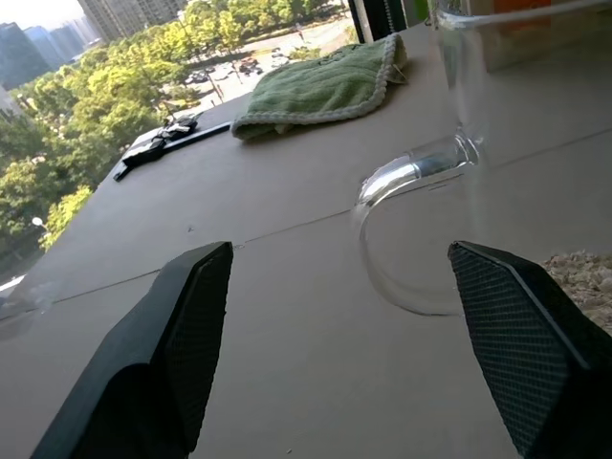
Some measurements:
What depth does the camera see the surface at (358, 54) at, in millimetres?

444

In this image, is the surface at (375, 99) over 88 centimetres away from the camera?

no

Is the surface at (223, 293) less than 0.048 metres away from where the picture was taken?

no

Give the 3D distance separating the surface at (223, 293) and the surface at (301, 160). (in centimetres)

28.0

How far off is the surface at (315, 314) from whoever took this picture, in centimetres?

19.1

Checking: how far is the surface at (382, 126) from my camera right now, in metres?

0.348

